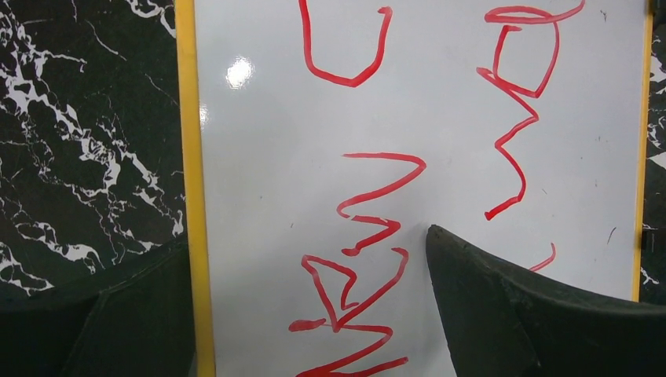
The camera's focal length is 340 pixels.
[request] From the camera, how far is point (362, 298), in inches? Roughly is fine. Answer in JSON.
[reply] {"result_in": 5}
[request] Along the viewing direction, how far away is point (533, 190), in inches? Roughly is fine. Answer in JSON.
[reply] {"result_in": 7}
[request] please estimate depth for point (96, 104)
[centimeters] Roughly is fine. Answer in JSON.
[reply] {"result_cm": 30}
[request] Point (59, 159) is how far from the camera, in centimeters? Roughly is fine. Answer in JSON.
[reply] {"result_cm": 31}
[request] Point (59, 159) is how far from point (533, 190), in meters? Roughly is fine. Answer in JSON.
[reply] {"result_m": 0.38}
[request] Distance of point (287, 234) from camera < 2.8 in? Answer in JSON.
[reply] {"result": false}
